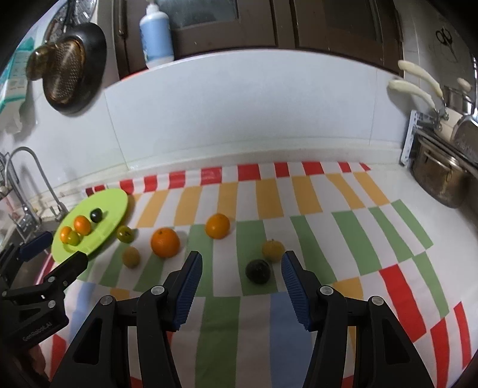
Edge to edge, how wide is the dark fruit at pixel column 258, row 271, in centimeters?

2.7cm

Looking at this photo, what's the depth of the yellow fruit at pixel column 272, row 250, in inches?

7.8in

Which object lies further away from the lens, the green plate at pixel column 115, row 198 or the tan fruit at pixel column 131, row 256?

the green plate

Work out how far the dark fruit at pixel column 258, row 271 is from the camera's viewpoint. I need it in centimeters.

17.8cm

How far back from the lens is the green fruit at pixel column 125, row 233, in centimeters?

23.7cm

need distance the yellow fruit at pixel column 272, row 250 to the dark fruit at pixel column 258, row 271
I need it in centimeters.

3.2cm

